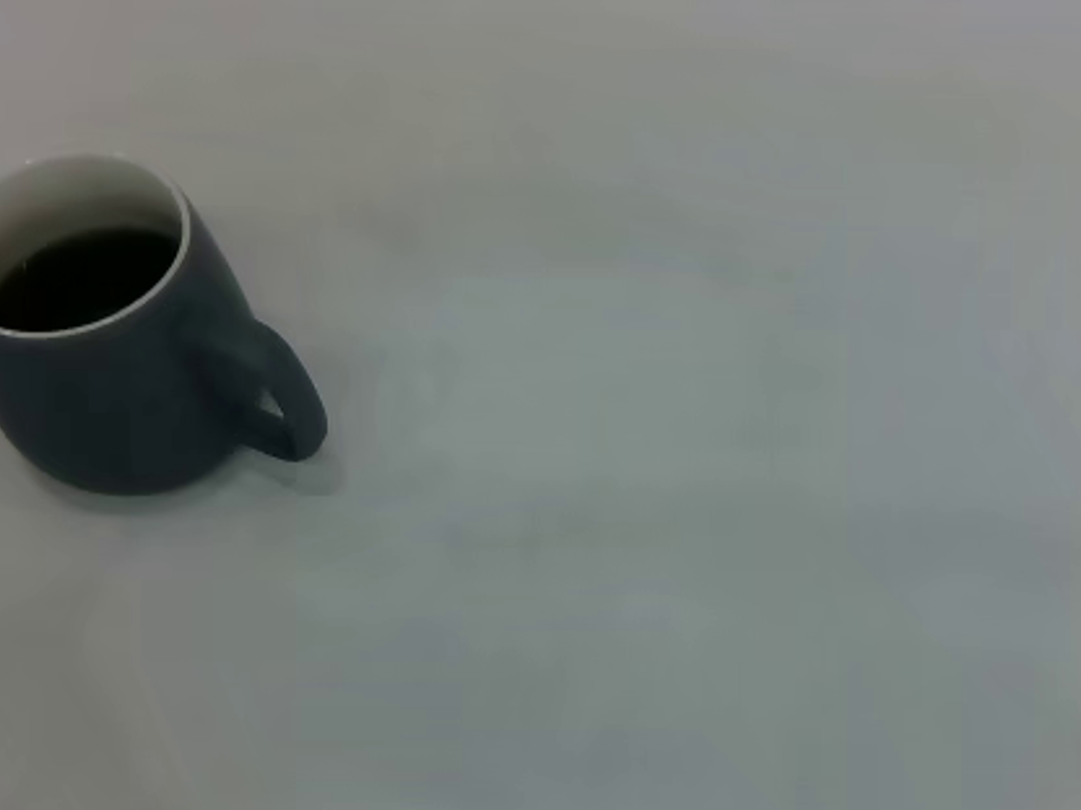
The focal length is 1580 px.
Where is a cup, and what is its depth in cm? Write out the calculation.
Position in the image: (123, 401)
Opposite edges: (1, 424), (227, 268)
Apparent size = √((227 − 1)² + (424 − 268)²) = 275 px
Physical size ≈ 9.2 cm
Distance = focal length × physical size ÷ apparent size = 1580 × 9.2 ÷ 275 = 52.9 cm
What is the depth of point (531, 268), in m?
0.613
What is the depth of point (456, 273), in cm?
61.2
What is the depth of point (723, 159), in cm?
64.0
